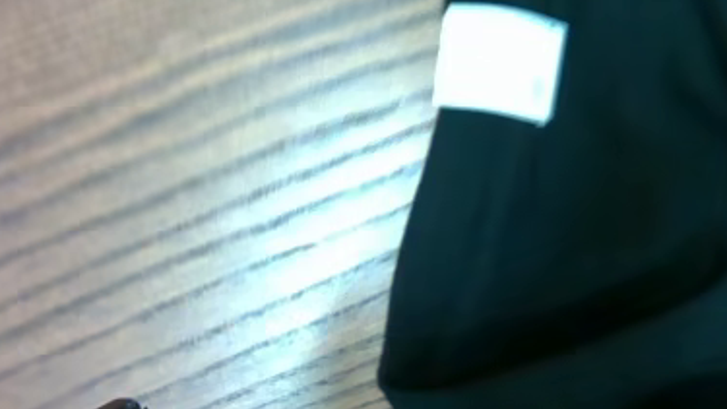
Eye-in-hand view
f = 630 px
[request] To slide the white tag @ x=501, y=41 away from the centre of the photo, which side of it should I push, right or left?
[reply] Left
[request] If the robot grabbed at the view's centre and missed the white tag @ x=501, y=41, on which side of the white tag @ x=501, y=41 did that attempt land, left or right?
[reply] Left
